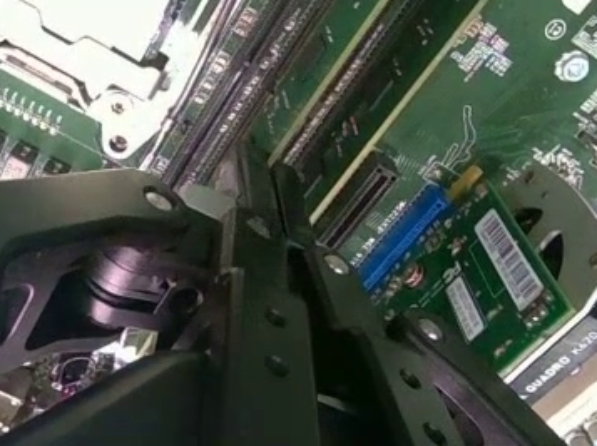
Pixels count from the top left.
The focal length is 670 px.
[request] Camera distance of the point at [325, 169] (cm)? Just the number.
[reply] 18.4
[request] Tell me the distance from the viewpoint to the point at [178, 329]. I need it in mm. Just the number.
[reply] 118
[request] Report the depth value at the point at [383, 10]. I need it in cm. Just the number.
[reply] 17.0
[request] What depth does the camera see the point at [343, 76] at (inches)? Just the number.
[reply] 7.0
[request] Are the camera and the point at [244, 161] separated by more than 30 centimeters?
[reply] No
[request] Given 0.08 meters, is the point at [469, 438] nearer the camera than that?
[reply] No
